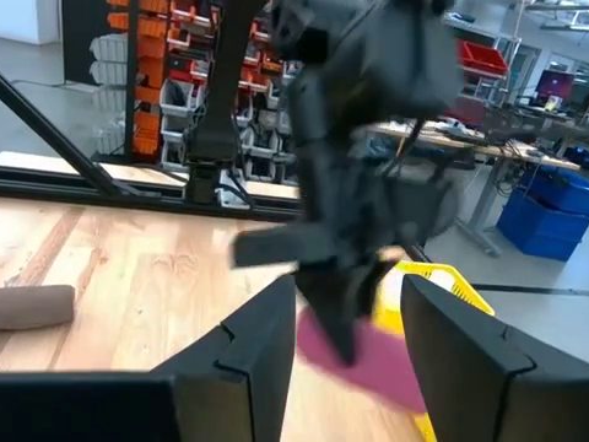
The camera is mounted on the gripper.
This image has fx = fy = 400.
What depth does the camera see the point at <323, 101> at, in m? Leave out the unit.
0.247
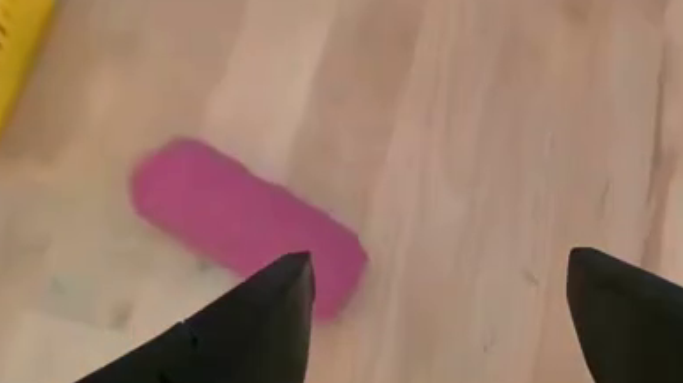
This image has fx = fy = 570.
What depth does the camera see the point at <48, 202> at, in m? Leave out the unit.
0.278
